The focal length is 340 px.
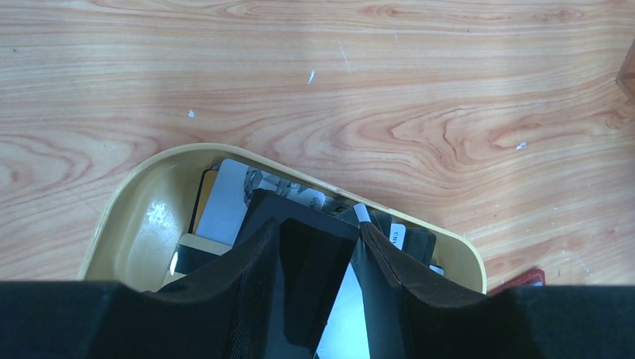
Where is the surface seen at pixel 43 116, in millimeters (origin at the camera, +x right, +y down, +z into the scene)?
(-115, -27, 141)

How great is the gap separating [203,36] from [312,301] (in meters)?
0.131

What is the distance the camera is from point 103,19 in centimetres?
14.5

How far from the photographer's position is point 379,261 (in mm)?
95

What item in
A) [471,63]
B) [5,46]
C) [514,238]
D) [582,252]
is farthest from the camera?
[582,252]

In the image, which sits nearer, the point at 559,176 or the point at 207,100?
the point at 207,100

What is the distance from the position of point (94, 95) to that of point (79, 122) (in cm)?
1.3

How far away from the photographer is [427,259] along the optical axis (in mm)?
193

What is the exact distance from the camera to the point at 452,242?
20.6 cm

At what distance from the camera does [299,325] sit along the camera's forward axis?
0.139 metres

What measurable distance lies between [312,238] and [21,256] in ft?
0.410

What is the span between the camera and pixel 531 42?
0.233 meters

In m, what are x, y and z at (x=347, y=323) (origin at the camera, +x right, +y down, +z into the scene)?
(0.016, 0.077, 0.178)

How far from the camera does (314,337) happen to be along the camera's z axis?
0.139 metres

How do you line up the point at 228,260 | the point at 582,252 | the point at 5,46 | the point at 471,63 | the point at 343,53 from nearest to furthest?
1. the point at 228,260
2. the point at 5,46
3. the point at 343,53
4. the point at 471,63
5. the point at 582,252

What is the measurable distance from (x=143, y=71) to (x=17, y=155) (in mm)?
61

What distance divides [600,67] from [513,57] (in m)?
0.096

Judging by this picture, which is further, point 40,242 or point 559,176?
point 559,176

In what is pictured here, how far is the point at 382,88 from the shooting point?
0.642 ft

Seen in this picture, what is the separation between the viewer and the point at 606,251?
292 millimetres

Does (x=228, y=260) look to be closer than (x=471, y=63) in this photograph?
Yes

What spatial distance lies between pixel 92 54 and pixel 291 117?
0.302 ft

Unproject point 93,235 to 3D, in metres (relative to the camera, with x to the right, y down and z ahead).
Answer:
(-0.101, 0.025, 0.151)
